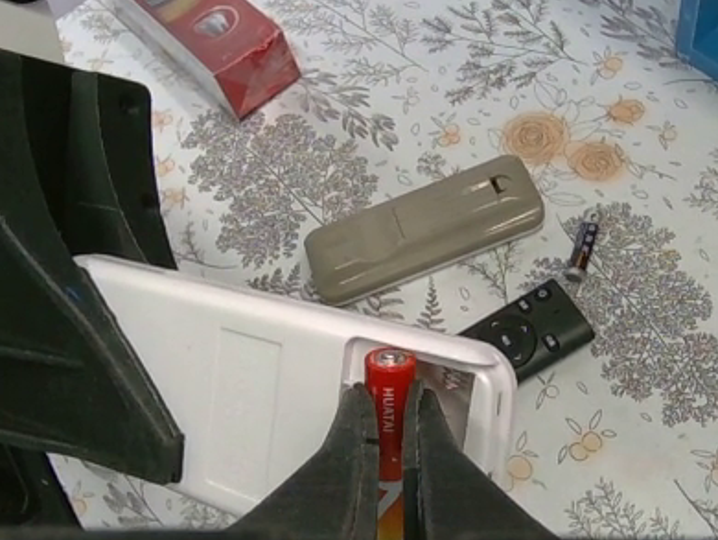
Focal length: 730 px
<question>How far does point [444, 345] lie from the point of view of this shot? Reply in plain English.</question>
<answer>The depth of point [444, 345] is 142 millimetres.</answer>
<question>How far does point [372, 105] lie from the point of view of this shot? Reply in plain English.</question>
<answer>The depth of point [372, 105] is 477 millimetres.</answer>
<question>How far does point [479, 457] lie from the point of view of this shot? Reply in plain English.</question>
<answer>The depth of point [479, 457] is 139 millimetres.</answer>
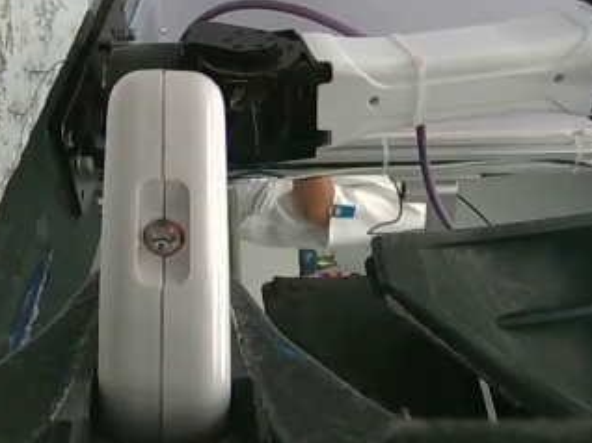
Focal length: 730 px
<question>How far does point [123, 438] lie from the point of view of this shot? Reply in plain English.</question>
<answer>The depth of point [123, 438] is 90 millimetres.</answer>
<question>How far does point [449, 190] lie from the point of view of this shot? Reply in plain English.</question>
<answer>The depth of point [449, 190] is 898 millimetres.</answer>
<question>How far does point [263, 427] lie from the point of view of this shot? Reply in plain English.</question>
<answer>The depth of point [263, 427] is 79 millimetres.</answer>
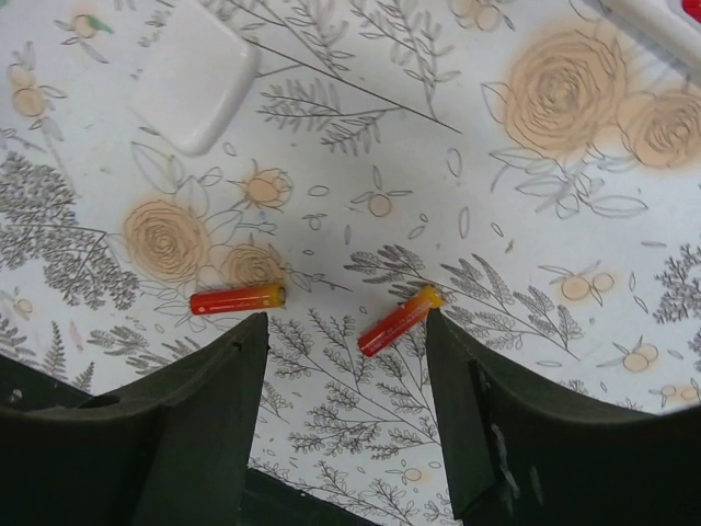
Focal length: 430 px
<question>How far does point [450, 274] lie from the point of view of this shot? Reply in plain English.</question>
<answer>The depth of point [450, 274] is 184 millimetres.</answer>
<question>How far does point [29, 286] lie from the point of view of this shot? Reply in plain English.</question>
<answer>The depth of point [29, 286] is 212 millimetres.</answer>
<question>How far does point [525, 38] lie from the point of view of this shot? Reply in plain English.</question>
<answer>The depth of point [525, 38] is 147 millimetres.</answer>
